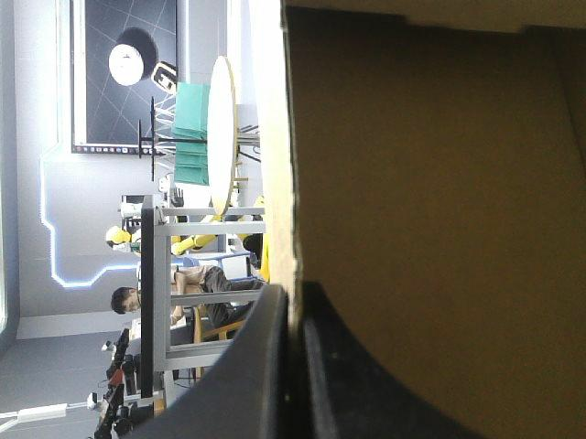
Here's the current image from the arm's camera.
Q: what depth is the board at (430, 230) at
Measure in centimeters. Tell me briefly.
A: The board at (430, 230) has a depth from the camera of 16.7cm.
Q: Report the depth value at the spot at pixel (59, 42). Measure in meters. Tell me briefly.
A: Looking through the camera, the spot at pixel (59, 42) is about 5.108m away.
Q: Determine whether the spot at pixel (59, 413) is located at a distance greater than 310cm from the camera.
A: No
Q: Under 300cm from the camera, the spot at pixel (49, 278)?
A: No
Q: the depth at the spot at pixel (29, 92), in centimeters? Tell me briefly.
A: The spot at pixel (29, 92) has a depth from the camera of 507.9cm.
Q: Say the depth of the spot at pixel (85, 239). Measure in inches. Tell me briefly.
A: The spot at pixel (85, 239) lies at roughly 207.3in from the camera.
